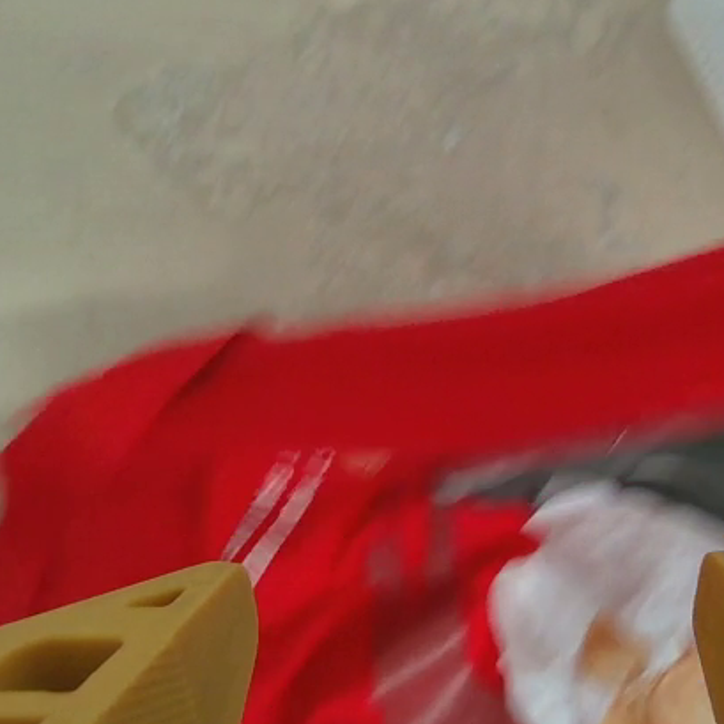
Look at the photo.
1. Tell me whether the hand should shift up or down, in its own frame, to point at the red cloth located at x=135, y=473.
You'd move down.
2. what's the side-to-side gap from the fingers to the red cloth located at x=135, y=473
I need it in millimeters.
126 millimeters to the left or so.
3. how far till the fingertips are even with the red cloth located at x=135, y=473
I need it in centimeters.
Approximately 14.0 centimeters.
